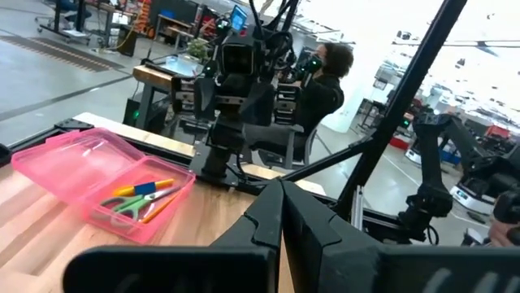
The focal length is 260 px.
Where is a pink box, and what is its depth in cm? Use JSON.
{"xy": [85, 163], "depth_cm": 51.3}
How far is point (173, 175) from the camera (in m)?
0.591
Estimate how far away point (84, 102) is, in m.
2.861
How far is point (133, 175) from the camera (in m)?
0.549
